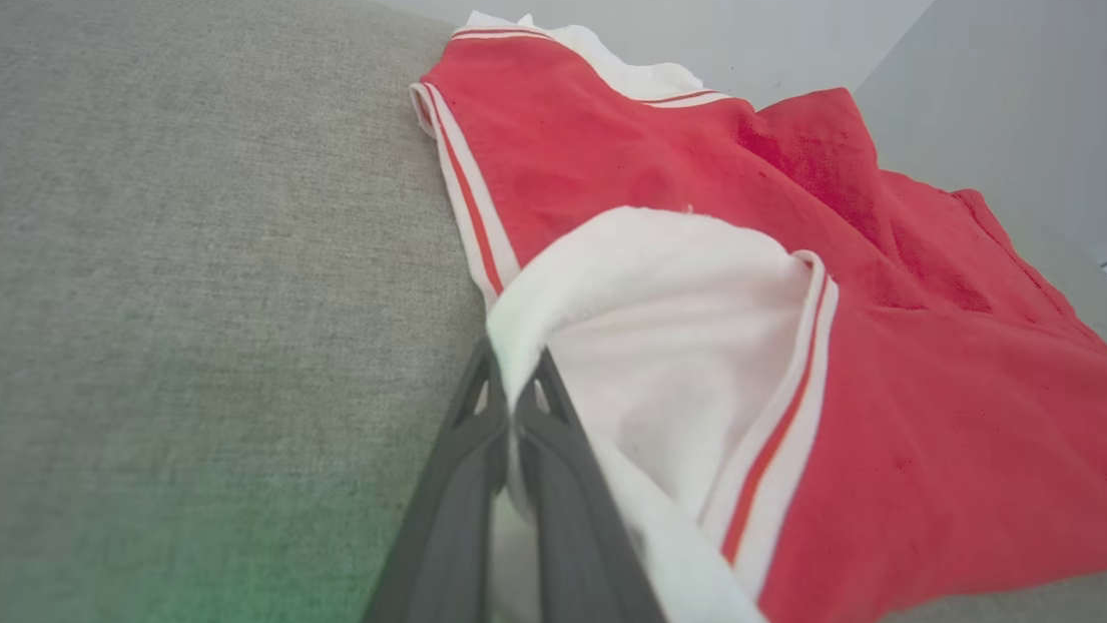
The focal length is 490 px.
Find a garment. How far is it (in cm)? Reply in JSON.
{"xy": [918, 463], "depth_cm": 13.1}
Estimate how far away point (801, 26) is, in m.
0.508
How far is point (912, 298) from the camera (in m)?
0.183
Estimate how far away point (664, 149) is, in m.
0.195
